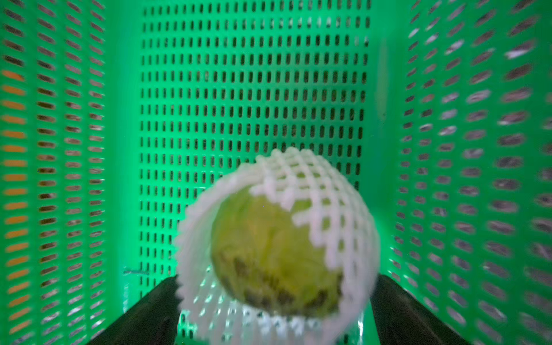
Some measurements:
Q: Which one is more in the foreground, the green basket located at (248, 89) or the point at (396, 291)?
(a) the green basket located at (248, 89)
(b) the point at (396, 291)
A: b
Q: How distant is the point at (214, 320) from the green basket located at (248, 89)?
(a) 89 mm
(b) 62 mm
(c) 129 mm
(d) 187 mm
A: c
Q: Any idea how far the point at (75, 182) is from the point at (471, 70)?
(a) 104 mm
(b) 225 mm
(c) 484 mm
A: b
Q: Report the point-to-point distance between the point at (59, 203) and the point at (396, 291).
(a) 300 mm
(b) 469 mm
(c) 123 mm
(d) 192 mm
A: d
